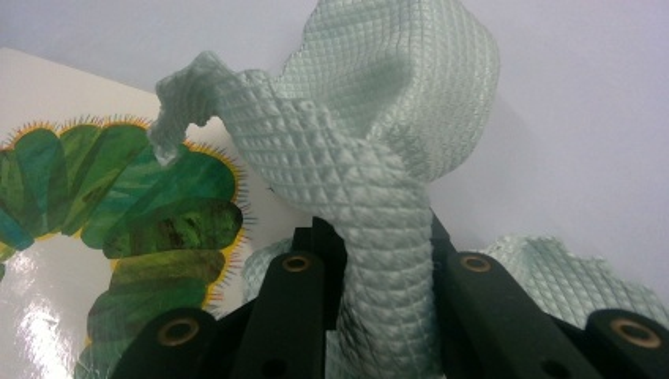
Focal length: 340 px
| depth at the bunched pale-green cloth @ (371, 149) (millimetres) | 68 |
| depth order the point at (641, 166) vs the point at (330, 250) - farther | point at (641, 166) |
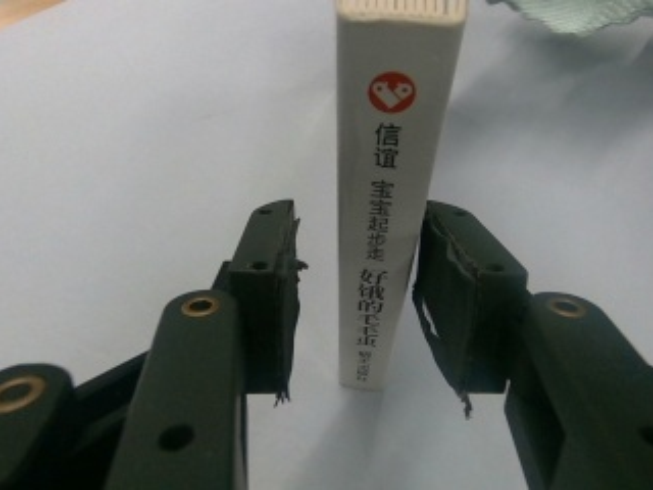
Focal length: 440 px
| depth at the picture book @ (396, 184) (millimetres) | 77 |
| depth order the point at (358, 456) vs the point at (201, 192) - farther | point at (201, 192) |
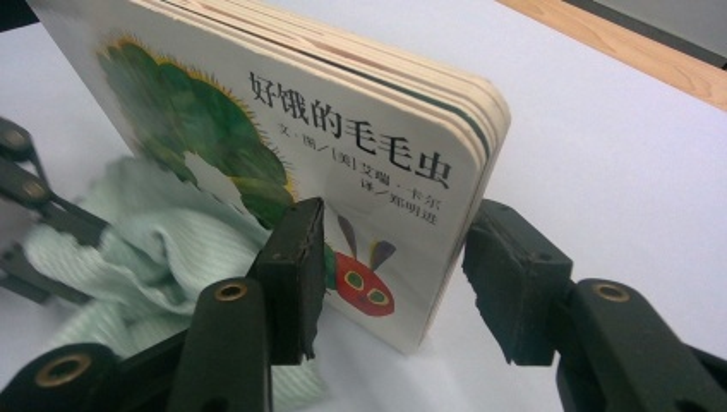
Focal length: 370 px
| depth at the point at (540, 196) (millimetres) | 213 |
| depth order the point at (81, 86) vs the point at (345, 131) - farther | point at (81, 86) |
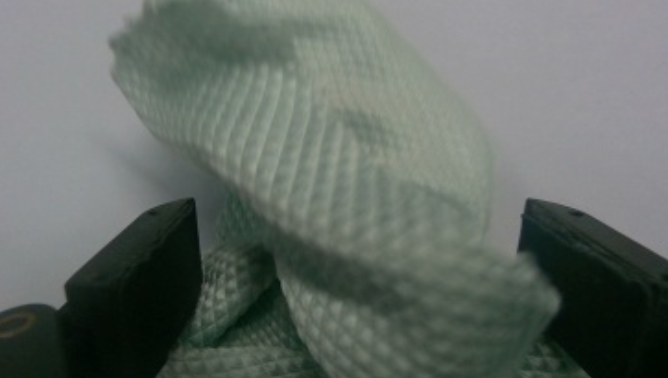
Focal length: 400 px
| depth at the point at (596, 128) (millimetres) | 142 |
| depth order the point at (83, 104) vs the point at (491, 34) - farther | point at (491, 34) |
